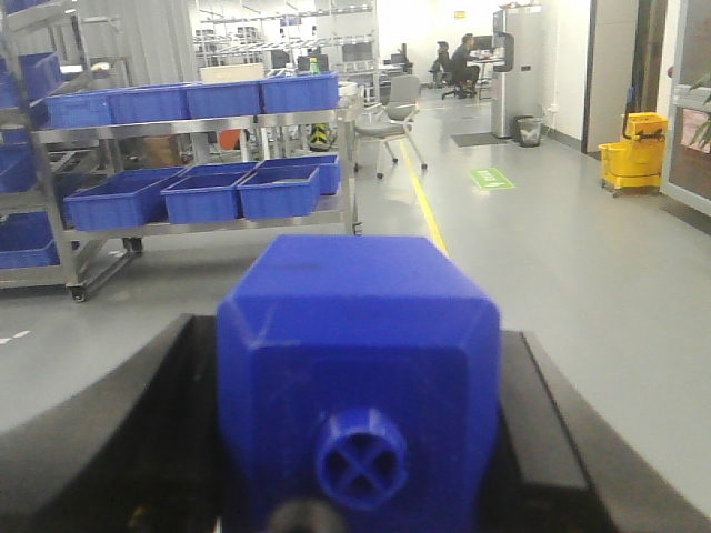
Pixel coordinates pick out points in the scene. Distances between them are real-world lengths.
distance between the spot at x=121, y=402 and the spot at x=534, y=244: 3.02 m
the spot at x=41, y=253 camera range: 2.64 m
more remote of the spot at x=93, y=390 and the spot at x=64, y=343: the spot at x=64, y=343
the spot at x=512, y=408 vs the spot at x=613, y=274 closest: the spot at x=512, y=408
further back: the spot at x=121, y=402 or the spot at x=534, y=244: the spot at x=534, y=244
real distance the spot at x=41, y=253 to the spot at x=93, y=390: 2.91 m
